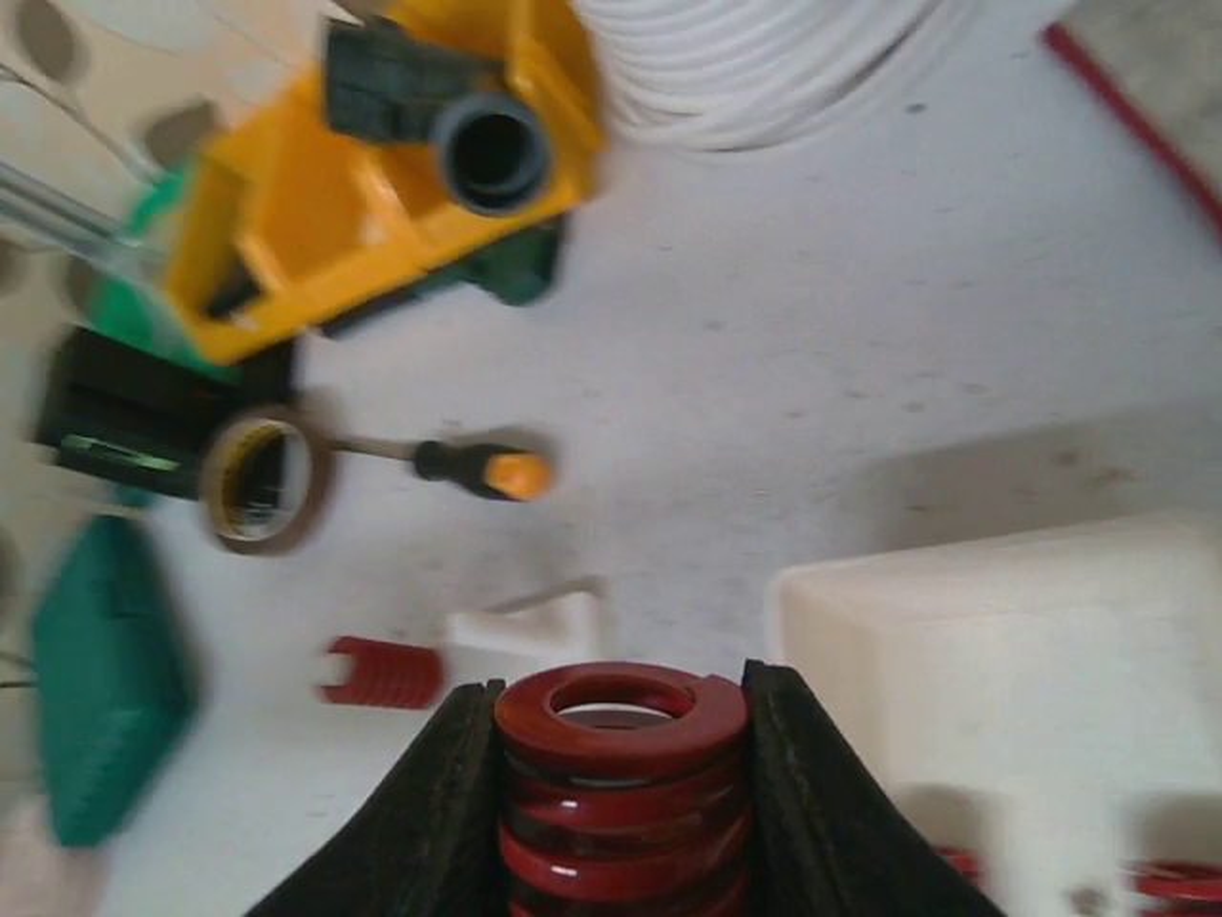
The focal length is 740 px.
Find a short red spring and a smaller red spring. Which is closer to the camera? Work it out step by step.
Short red spring: at (625, 820), depth ≈ 7.6 cm
Smaller red spring: at (401, 677), depth ≈ 32.8 cm
Compare the depths: 7.6 < 32.8
Answer: short red spring
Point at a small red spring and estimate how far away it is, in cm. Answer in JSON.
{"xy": [1159, 877], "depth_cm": 18.9}
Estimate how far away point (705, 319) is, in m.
0.35
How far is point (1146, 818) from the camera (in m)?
0.20
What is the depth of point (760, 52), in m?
0.31
